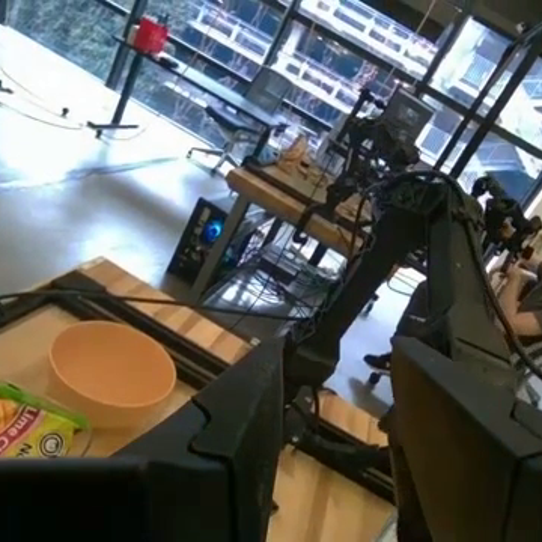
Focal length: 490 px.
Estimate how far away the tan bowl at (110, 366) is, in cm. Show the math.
Real span ≈ 13.9 cm
Edges: (58, 334), (152, 405)
Span in the image = sqrt((152 - 58)^2 + (405 - 334)^2) = 118 px
Depth = focal length * real span / span in the image = 490 * 13.9 / 118 = 57.7 cm
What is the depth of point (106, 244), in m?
2.686
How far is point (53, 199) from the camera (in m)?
2.825
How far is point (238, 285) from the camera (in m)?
2.760
